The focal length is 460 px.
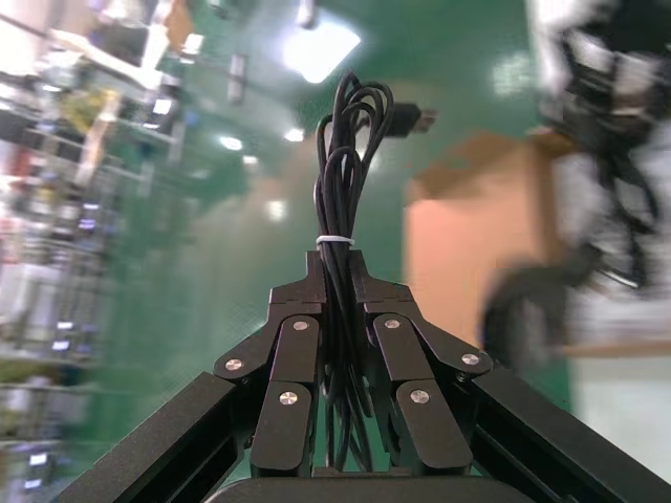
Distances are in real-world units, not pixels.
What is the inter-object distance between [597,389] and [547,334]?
6.5cm

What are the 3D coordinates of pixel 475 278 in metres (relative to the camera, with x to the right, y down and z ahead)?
(0.168, 0.032, 0.564)

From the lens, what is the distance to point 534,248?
19.51 inches

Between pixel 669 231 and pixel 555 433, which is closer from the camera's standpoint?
pixel 555 433

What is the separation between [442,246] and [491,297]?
0.430 feet

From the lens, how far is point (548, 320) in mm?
477

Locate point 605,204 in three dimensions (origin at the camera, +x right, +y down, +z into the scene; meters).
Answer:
(0.269, -0.047, 0.473)

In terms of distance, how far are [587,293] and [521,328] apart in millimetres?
78

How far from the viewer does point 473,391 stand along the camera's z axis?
0.104 metres

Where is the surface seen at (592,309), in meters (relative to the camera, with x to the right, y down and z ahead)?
(0.260, 0.059, 0.478)

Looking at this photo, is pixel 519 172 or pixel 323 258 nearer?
pixel 323 258

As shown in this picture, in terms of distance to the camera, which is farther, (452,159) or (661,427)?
(452,159)

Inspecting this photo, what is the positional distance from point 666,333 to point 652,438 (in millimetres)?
93

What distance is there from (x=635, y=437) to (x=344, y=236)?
413 millimetres

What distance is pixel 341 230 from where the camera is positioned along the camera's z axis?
15.8 cm

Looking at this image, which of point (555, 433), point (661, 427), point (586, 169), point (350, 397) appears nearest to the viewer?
point (555, 433)

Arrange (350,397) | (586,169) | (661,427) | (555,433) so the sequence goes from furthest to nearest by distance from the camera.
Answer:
1. (586,169)
2. (661,427)
3. (350,397)
4. (555,433)

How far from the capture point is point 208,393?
96 millimetres

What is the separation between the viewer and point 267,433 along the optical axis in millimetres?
84

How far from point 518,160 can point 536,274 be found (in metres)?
0.137

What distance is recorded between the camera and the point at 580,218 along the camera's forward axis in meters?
0.512

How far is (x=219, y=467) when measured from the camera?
0.318 ft

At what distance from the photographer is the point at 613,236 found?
17.95 inches
